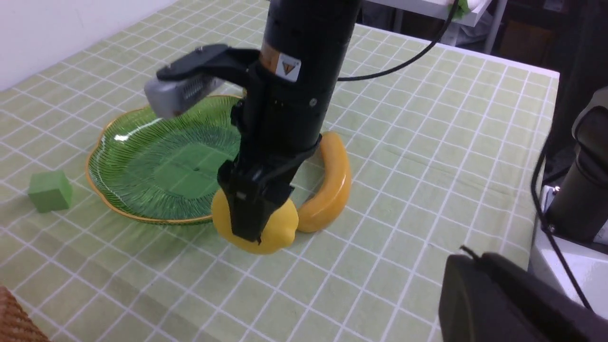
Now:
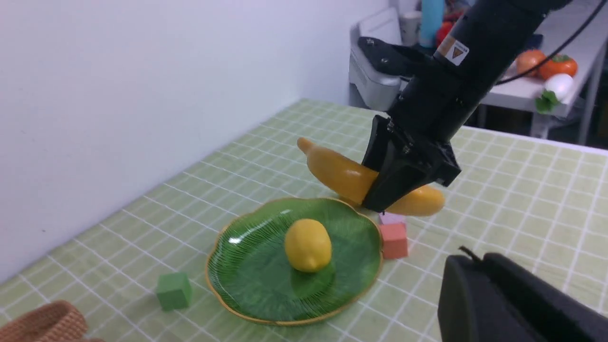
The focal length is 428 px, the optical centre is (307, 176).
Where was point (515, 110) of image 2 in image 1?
[428, 16]
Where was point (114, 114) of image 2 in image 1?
out of view
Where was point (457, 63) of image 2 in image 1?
moved
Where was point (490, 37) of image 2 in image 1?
moved
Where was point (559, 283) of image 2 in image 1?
[448, 180]
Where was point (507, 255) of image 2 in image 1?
[404, 155]
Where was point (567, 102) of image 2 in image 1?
[477, 12]
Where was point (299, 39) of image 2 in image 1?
out of view
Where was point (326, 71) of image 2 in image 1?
out of view
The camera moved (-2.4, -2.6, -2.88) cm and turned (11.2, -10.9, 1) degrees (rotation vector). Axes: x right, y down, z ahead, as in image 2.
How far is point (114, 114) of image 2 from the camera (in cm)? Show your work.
In image 1: out of view, so can't triangulate
Estimated depth ≈ 69.9 cm
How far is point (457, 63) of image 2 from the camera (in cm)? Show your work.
In image 1: it moved, so can't triangulate
Estimated depth ≈ 36.4 cm
